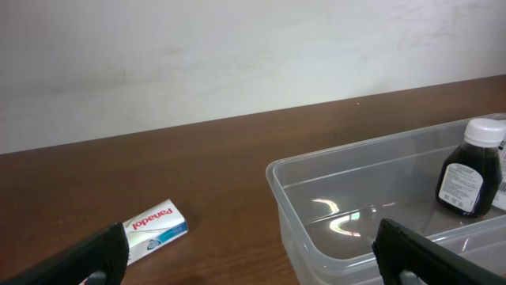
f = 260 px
required lateral move for the box near (159, 226): left
required lateral move for the container near (349, 185): right
required lateral move for the dark bottle: right
end effector approach offset of the dark bottle (centimetres): 16
